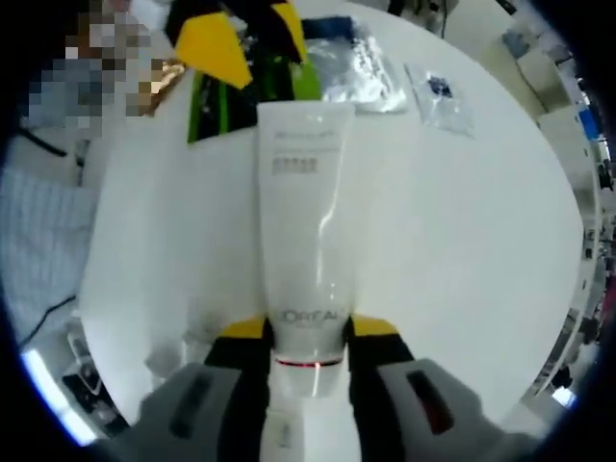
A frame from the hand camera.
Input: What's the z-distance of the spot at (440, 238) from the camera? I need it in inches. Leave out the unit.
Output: 5
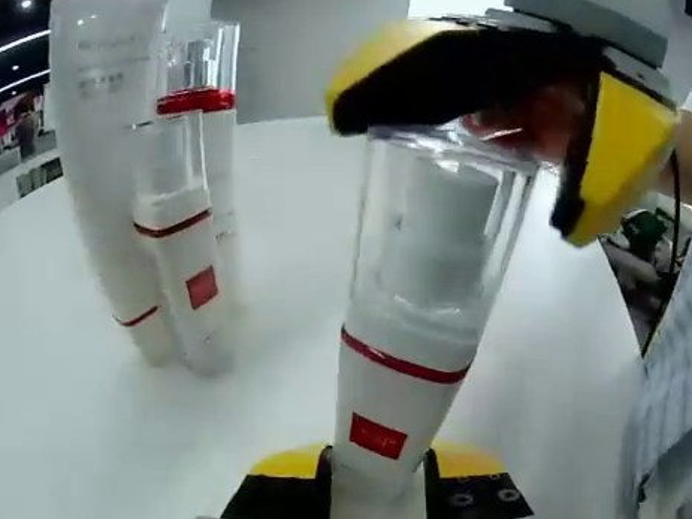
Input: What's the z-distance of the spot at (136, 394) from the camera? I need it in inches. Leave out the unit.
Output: 5
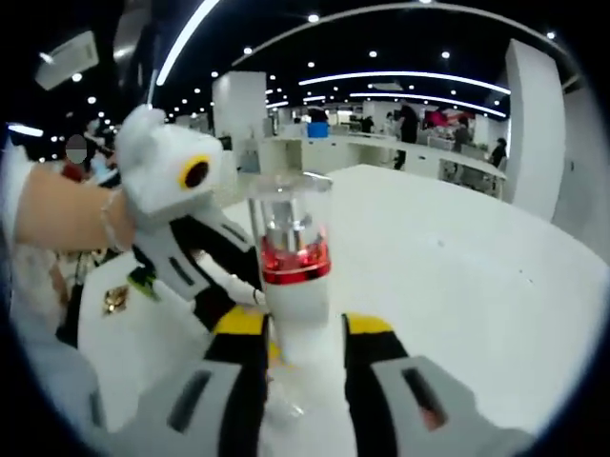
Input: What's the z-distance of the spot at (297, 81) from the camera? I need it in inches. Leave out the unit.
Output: 175
